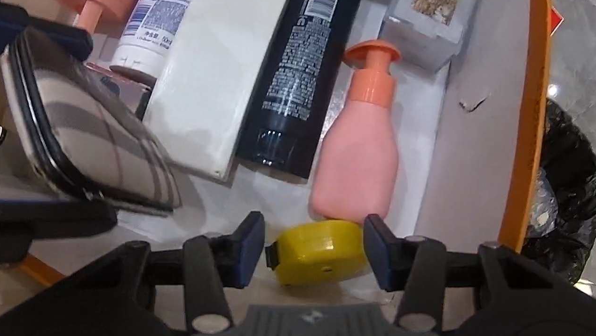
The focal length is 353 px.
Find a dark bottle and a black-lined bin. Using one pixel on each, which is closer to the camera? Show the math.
Dark bottle: at (302, 66), depth: about 20.9 cm
Black-lined bin: at (566, 180), depth: about 46.7 cm
Depths: 20.9 < 46.7
Closer: dark bottle
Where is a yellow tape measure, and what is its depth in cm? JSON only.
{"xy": [317, 252], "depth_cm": 19.0}
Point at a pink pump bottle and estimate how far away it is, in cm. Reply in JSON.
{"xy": [361, 151], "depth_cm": 20.4}
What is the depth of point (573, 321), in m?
0.047
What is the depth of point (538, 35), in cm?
13.4
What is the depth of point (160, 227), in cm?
23.1
